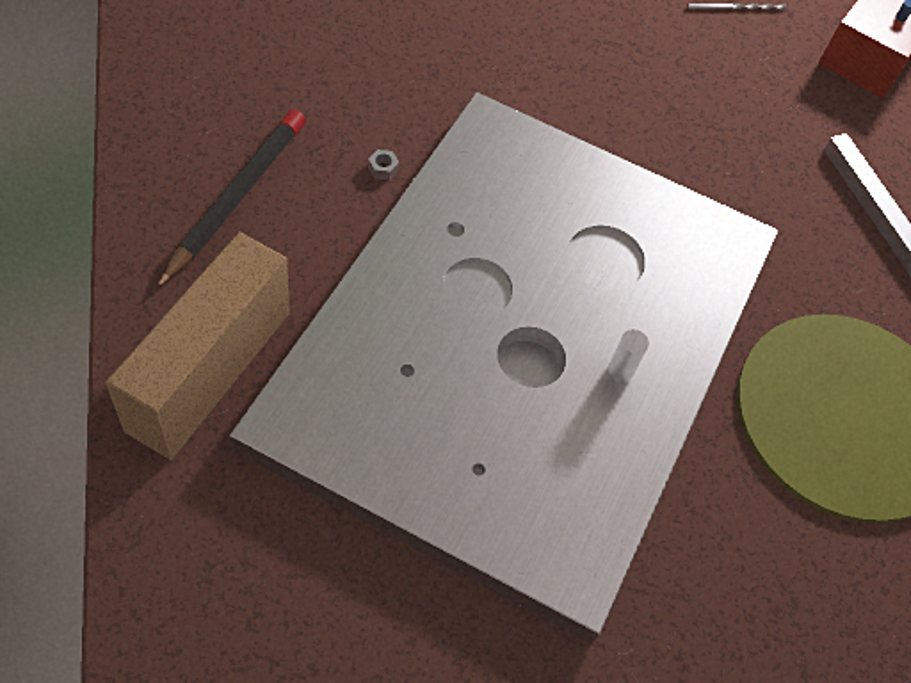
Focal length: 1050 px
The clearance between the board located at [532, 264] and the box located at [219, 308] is 1.5 centimetres.
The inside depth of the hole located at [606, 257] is 0.3 centimetres.
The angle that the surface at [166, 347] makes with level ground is 0°.
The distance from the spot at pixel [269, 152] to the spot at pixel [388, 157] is 5.7 centimetres.
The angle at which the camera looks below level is 59°.
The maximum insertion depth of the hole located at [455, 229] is 0.3 centimetres.
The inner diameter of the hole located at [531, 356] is 3.0 centimetres.
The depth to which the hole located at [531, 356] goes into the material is 1.3 centimetres.
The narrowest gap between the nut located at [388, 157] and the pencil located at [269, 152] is 3.8 centimetres.
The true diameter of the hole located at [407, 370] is 0.6 centimetres.
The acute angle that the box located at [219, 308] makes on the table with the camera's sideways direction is 60°.
